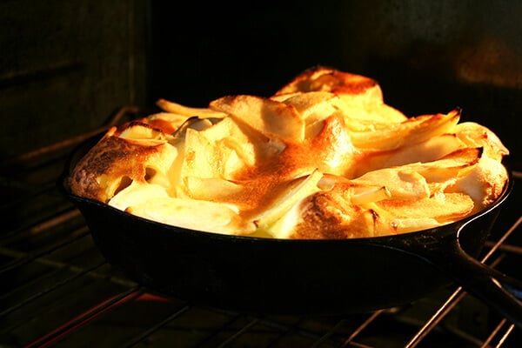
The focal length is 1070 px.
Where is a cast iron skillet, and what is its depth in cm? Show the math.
Pixel: (298, 264)
Endpoints: (97, 244), (521, 285)
Apparent size = sqrt((521 - 97)**2 + (285 - 244)**2) = 426 px
Actual size ~ 23.5 cm
Distance from the camera = focal length * actual size / apparent size = 1070 * 23.5 / 426 = 59.0 cm
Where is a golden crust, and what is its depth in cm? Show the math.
Pixel: (298, 164)
Endpoints: (72, 171), (500, 164)
Apparent size = sqrt((500 - 72)**2 + (171 - 164)**2) = 428 px
Actual size ~ 26.1 cm
Distance from the camera = focal length * actual size / apparent size = 1070 * 26.1 / 428 = 65.2 cm
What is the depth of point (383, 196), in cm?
60.6
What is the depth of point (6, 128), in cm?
85.9
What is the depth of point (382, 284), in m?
0.594
